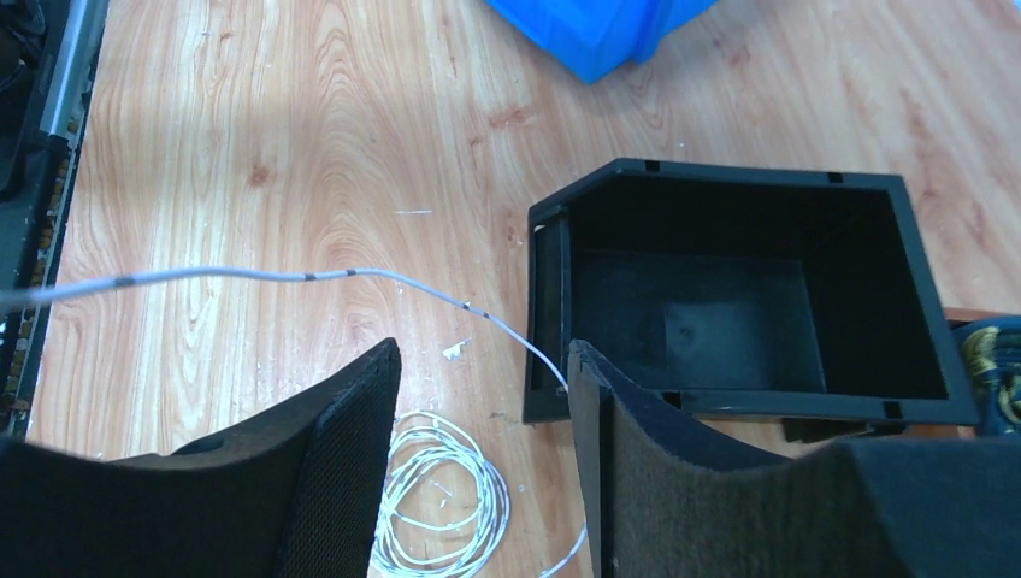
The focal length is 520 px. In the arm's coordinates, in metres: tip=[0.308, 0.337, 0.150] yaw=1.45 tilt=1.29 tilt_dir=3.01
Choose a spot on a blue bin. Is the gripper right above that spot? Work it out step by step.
Blue bin: at (597, 33)
Spot straight below the gripper: (481, 429)
Error right in the image: about 0.064 m
Error up in the image: about 0.223 m
Image right, in the arm's axes = (cos(yaw), sin(yaw)) = (cos(1.45), sin(1.45)) = (0.121, 0.993)
Image up, in the arm's axes = (-sin(yaw), cos(yaw)) = (-0.993, 0.121)
Move = error right * image right + error up * image up = 0.064 * (0.121, 0.993) + 0.223 * (-0.993, 0.121) = (-0.214, 0.091) m
New position = tip + move = (0.308, 0.337) + (-0.214, 0.091) = (0.094, 0.428) m
Distance to move = sqrt((-0.214)^2 + 0.091^2) = 0.233 m
Lined up (within 0.02 m)? 0.233 >= 0.02, so no
